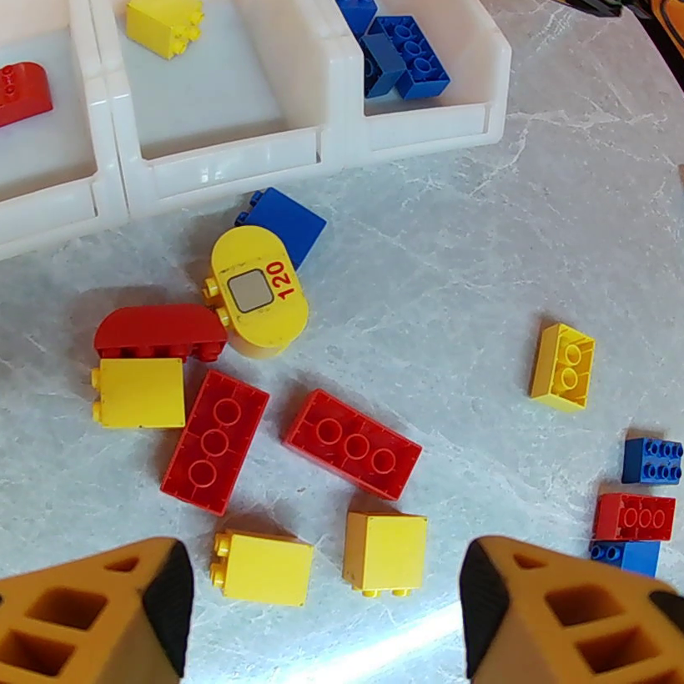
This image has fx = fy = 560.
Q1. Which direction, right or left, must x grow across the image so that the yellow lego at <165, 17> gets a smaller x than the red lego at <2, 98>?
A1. left

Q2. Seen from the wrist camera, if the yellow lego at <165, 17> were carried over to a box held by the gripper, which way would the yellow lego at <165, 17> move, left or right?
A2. right

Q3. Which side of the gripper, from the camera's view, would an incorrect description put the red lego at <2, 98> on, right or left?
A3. right

